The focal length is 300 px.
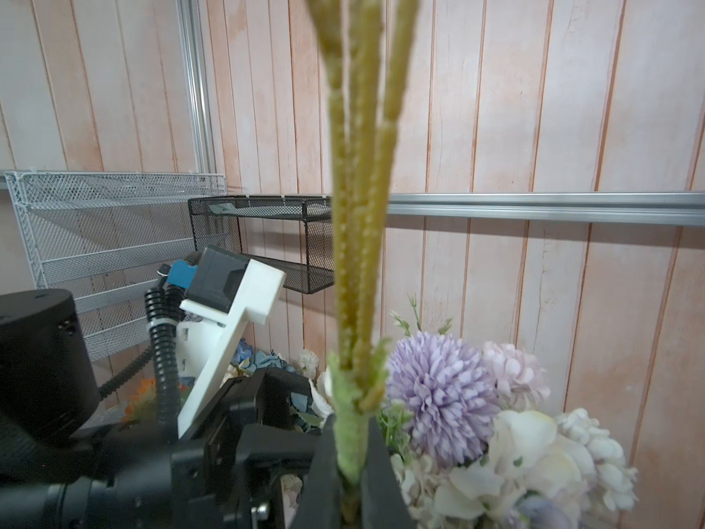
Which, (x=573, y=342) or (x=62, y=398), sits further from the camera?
(x=573, y=342)

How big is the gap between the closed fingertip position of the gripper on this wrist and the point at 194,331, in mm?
109

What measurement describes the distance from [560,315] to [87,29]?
93.6 centimetres

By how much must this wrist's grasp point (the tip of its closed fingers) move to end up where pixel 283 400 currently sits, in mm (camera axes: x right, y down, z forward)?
(-45, 41, 112)

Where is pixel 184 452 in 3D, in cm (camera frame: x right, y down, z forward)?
(-6.9, 7.2, 12.0)

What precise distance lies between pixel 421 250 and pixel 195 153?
0.61 meters

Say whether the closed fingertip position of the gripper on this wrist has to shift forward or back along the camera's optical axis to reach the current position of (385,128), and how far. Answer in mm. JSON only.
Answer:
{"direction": "back", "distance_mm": 42}

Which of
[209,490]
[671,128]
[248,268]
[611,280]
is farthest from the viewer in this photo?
[611,280]

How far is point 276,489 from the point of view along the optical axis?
0.12 m

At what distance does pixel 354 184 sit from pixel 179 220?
776 millimetres

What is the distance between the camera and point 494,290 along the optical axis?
0.44 meters

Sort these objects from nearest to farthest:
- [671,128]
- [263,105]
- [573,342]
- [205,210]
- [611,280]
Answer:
[671,128], [611,280], [573,342], [205,210], [263,105]

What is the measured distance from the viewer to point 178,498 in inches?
4.62

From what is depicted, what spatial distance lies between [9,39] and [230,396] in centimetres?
72.6

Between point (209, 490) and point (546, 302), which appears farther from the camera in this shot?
point (546, 302)

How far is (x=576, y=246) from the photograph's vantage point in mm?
376

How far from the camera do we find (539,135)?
376mm

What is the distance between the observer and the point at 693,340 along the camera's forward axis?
332 mm

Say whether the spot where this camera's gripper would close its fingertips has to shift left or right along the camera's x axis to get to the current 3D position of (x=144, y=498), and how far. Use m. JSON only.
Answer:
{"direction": "left", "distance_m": 0.090}

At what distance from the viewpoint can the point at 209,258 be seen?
0.521 feet

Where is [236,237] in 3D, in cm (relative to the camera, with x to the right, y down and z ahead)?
(-27.7, -6.0, 69.7)

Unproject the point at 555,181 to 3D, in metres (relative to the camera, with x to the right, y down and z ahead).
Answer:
(0.255, -0.098, 0.375)

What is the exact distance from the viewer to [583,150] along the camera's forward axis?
1.163 ft

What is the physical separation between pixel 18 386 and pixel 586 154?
0.51 metres

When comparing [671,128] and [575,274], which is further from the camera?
[575,274]

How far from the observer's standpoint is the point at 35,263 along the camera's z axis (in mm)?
509

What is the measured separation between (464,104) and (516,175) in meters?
0.12
